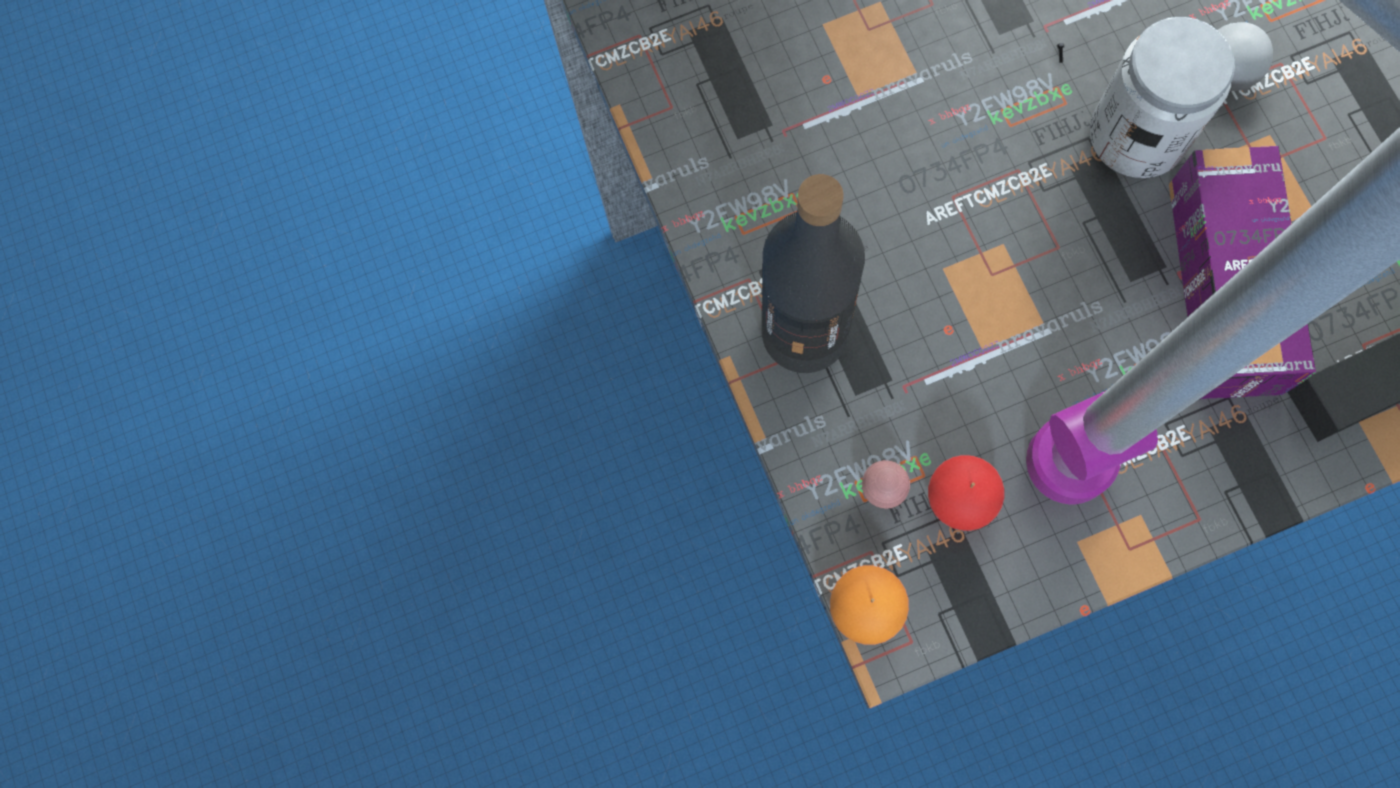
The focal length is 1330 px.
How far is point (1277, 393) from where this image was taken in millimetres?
1127

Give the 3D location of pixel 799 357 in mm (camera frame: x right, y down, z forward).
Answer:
(83, -30, 1111)

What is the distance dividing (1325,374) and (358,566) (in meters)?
1.279

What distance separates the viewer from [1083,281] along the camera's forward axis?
116.6cm

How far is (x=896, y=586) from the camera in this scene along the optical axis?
1.058 meters

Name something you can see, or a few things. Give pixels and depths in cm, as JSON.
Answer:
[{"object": "ball", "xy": [885, 484], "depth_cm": 108.9}, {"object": "jar", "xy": [1162, 96], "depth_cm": 106.0}]

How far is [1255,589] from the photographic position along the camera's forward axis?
5.905ft

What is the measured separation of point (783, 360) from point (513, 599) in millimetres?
835

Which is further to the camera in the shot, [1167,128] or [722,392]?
[722,392]

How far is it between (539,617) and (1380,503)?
3.815ft

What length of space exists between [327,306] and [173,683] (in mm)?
570

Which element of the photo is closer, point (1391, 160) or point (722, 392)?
point (1391, 160)

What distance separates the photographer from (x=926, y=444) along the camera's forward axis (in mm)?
1136

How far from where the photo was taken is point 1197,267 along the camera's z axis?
1122mm

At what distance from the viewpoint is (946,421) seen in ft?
3.740

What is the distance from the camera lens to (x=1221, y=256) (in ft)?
3.580

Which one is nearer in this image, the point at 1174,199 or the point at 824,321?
the point at 824,321

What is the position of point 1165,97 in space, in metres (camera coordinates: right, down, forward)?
(0.371, -0.236, 1.060)
